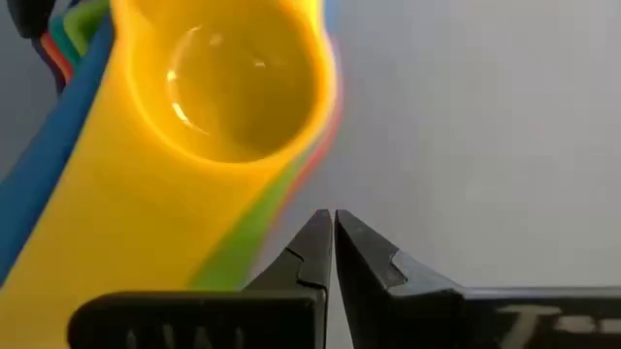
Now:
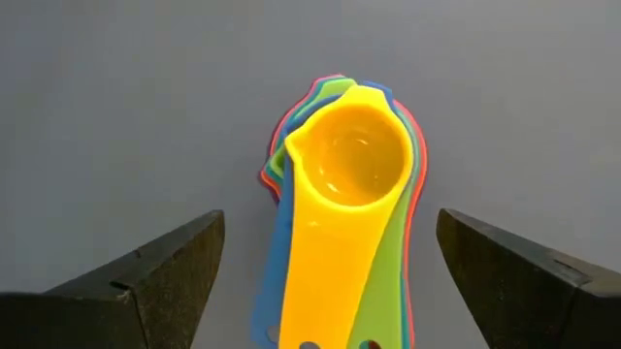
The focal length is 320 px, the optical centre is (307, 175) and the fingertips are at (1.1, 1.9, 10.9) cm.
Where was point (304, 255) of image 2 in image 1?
[80, 208]
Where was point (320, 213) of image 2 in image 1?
[138, 147]
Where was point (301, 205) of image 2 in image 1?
[104, 119]
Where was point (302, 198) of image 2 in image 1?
[112, 107]
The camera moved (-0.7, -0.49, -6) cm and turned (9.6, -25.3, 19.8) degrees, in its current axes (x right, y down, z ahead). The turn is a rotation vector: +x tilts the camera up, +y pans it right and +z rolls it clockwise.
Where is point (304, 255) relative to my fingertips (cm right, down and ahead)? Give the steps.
In image 1: (80, 208)
Lens distortion: small
Corrected for the turn = (80, 208) rotated by (-9.6, 25.3, -19.8) degrees = (272, 297)
Disparity in y = 297 - 255 = 42 px
Pixels from centre = 297 - 175 = 122 px
Depth = (focal length * move down - pixels from centre * move ahead) / disparity = (320 * (-0.49) - 122 * (-6)) / 42 = (-156.8 - (-732)) / 42 = 575.2 / 42 = 13.7 cm
Right of the camera = (x - centre x) * depth / focal length = (304 - 307) * 13.7 / 320 = -0.1 cm
Down from the camera = (y - centre y) * depth / focal length = (255 - 175) * 13.7 / 320 = 3.4 cm
Offset = (right, down, depth) - fingertips = (-0.1, 3.4, 13.7) - (1.1, 1.9, 10.9) = (-1.2, 1.5, 2.8) cm
If I closed now, would that point be between the fingertips? no
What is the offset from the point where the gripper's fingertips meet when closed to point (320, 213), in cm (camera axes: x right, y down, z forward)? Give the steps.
In image 1: (138, 147)
Lens distortion: small
Corrected for the turn = (138, 147) rotated by (-9.6, 25.3, -19.8) degrees = (299, 231)
Disparity in x = 299 - 320 = -21 px
Pixels from centre = 299 - 307 = -8 px
Depth = (focal length * move right - pixels from centre * move ahead) / disparity = (320 * (-0.7) - (-8) * (-6)) / (-21) = (-224 - 48) / (-21) = -272 / (-21) = 13.0 cm
Right of the camera = (x - centre x) * depth / focal length = (320 - 307) * 13.0 / 320 = 0.5 cm
Down from the camera = (y - centre y) * depth / focal length = (213 - 175) * 13.0 / 320 = 1.5 cm
Offset = (right, down, depth) - fingertips = (0.5, 1.5, 13.0) - (1.1, 1.9, 10.9) = (-0.6, -0.4, 2.1) cm
If I closed now, would that point be between the fingertips? no
